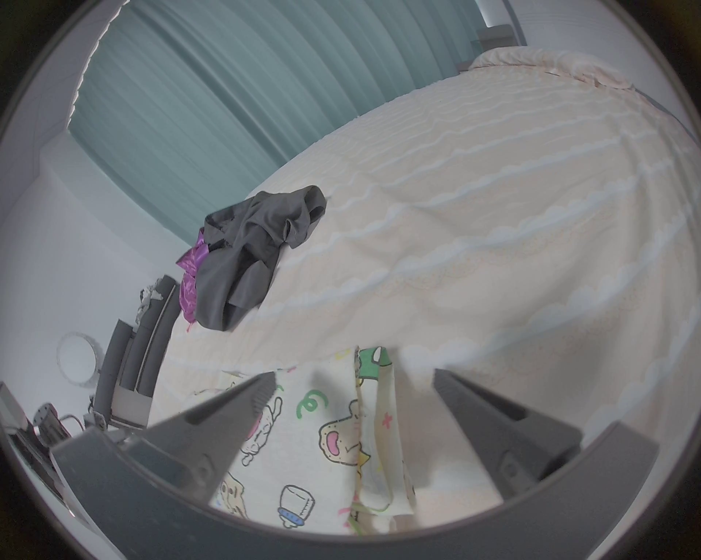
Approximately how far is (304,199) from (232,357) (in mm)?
257

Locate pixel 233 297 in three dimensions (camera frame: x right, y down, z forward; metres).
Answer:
(-0.162, 0.024, 0.238)

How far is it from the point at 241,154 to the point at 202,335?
1.451 m

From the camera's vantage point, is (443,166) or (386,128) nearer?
(443,166)

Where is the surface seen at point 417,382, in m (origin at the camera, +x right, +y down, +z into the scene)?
(0.042, 0.063, 0.105)

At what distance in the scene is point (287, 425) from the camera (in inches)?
3.79

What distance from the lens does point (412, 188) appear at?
0.688 feet

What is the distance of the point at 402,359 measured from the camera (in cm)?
11.8

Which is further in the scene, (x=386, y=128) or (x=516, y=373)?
(x=386, y=128)

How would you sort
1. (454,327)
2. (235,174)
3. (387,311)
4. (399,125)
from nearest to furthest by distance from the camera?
(454,327)
(387,311)
(399,125)
(235,174)

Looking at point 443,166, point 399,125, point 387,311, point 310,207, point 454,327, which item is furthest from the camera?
point 399,125

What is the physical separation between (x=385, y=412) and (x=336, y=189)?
0.339 metres

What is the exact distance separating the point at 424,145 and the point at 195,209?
209.9 centimetres

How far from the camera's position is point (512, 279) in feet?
0.334

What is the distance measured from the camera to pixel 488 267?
116 millimetres

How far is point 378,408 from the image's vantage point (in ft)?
0.288

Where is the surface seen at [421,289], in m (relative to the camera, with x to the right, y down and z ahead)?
(0.053, 0.007, 0.136)

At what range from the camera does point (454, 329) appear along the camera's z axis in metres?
0.109

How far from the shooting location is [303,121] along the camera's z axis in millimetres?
1017

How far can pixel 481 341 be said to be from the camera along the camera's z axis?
9.6cm

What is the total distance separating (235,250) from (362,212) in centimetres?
18.5

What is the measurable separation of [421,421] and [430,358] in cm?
3.9

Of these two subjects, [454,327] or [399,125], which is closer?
[454,327]
